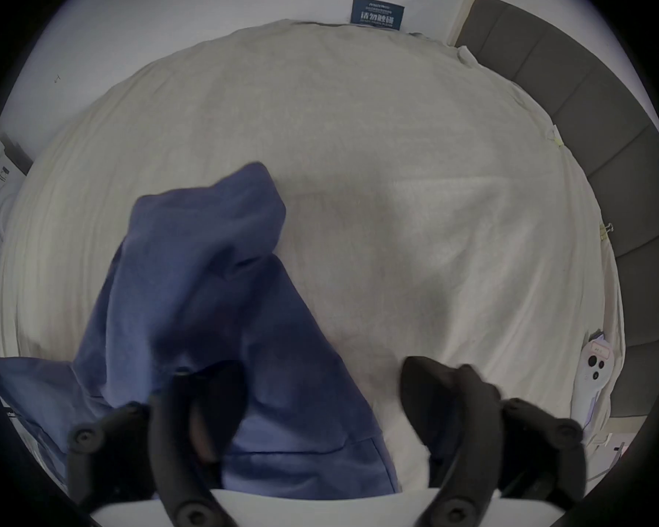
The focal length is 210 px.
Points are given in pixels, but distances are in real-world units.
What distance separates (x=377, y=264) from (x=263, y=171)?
0.08 m

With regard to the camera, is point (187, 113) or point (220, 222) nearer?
point (220, 222)

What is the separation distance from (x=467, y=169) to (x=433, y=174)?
0.04m

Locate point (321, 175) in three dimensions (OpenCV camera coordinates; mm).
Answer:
(-5, -55, 124)

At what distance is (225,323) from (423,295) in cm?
10.5

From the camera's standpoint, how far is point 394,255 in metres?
0.11

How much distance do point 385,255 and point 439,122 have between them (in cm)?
15.4

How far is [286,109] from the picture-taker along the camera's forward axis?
5.69 inches

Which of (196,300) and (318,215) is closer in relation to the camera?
(196,300)

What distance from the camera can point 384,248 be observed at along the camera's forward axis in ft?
0.37

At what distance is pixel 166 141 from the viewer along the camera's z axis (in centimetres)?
13.2

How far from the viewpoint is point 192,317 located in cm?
8.4

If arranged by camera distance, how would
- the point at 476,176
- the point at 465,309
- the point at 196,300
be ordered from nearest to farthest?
the point at 196,300, the point at 465,309, the point at 476,176

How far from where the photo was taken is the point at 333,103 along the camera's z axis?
150 mm

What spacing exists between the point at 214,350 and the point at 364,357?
0.07 meters

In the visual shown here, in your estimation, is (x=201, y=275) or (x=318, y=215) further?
(x=318, y=215)

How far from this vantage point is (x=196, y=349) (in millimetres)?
83

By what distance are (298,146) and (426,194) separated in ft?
0.31

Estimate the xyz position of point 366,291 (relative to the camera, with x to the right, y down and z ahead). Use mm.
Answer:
(19, 14, 106)

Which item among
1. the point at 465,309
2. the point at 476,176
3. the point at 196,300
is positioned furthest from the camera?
the point at 476,176

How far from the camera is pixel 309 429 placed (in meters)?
0.08

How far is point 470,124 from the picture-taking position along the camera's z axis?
0.16 metres

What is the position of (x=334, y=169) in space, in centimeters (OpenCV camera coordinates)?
(0.3, -6.1, 12.6)
